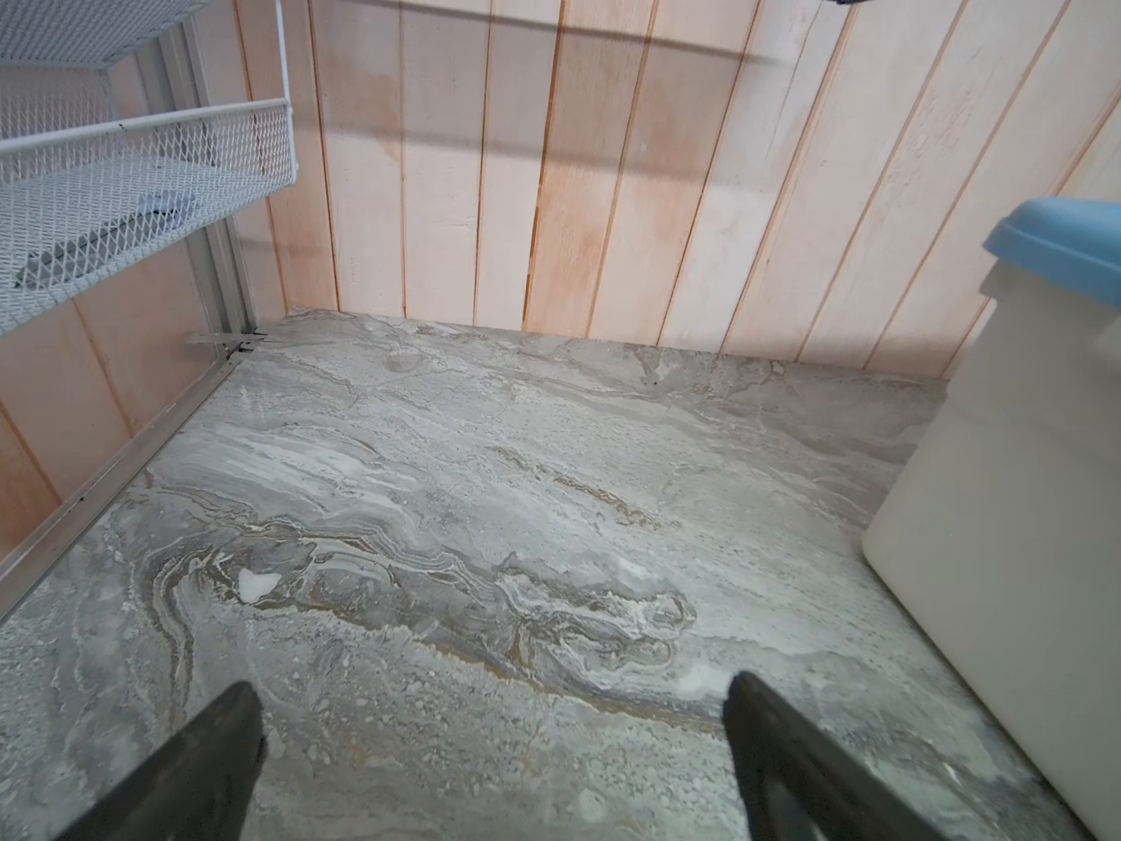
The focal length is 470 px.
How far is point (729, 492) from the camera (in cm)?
32.1
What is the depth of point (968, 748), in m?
0.208
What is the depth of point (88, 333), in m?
0.332
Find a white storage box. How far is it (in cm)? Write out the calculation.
Pixel: (1021, 538)
Endpoints: (1020, 208), (1020, 745)
Span in the image = 745 - 208 = 537 px
Real span ≈ 21.9 cm
Depth = focal length * real span / span in the image = 470 * 21.9 / 537 = 19.2 cm
